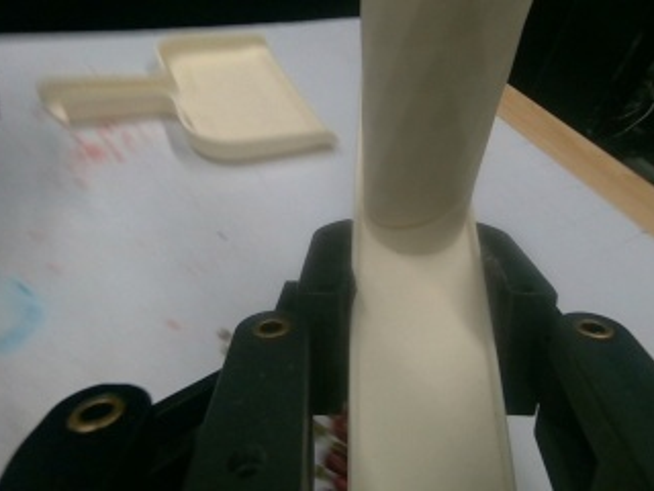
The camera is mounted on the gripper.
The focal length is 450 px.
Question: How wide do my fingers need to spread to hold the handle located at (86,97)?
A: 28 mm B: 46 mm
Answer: A

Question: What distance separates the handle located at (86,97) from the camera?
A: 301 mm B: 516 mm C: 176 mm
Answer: A

